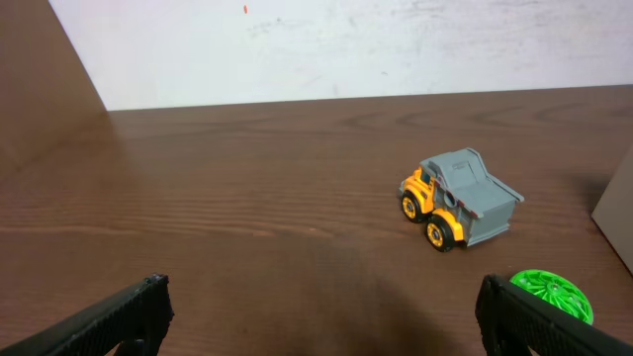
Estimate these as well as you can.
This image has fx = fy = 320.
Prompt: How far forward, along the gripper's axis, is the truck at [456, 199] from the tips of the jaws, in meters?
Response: Along where the gripper points, the separation between its tips and the truck at [456, 199] is 0.162 meters.

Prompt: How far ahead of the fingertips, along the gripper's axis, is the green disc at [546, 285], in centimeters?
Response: The along-axis distance from the fingertips to the green disc at [546, 285] works out to 10.5 centimeters.

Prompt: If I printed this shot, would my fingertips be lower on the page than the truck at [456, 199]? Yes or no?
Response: Yes.

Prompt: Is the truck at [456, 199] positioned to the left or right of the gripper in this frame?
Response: Measured against the claw, the truck at [456, 199] lies right.

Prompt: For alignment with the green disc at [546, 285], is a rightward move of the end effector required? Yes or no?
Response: yes

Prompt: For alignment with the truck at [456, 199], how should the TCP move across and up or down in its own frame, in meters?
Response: Aligning the claw with the truck at [456, 199] in the end effector's frame takes 0.115 meters to the right and 0.061 meters down.

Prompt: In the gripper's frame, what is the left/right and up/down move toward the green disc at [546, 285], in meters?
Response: To line the gripper up with the green disc at [546, 285] in its own frame, it should move 0.168 meters to the right and 0.101 meters down.

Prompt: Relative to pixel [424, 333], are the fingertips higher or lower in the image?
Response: The fingertips are higher in the image.

